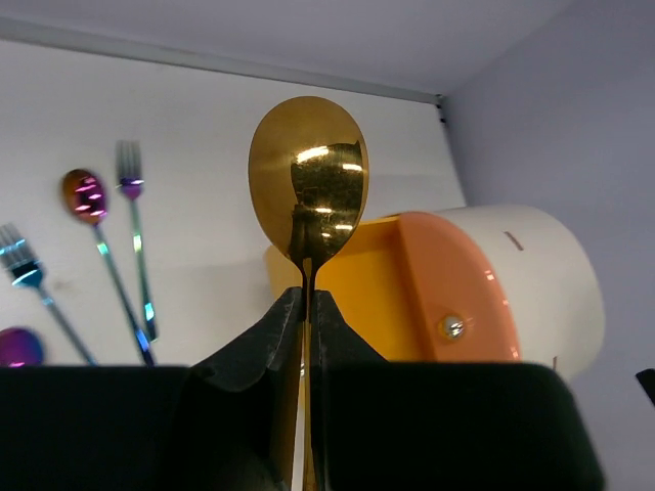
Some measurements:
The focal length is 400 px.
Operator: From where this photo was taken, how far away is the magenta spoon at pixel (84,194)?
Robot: 15.1 inches
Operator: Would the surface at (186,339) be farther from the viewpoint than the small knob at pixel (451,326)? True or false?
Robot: true
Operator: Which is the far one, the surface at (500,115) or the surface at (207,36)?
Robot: the surface at (500,115)
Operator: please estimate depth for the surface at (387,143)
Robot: 26.1 inches
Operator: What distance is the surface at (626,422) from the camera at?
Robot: 23.3 inches
